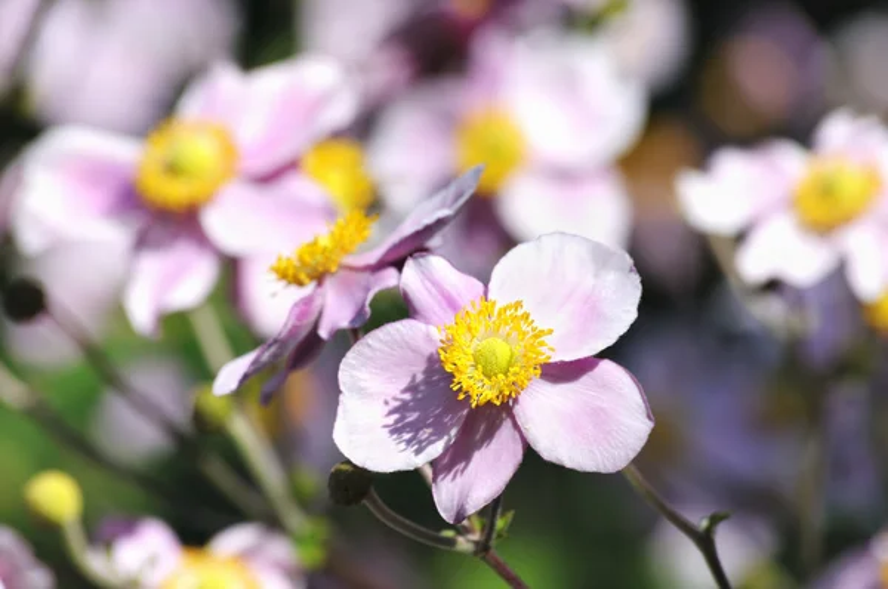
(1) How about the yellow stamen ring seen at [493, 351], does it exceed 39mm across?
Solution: nope
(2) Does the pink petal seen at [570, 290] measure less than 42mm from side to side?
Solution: yep
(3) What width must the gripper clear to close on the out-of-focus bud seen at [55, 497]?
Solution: approx. 12mm
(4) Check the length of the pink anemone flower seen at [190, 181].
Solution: approx. 76mm
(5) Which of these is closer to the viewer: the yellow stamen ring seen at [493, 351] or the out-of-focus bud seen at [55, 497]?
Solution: the yellow stamen ring
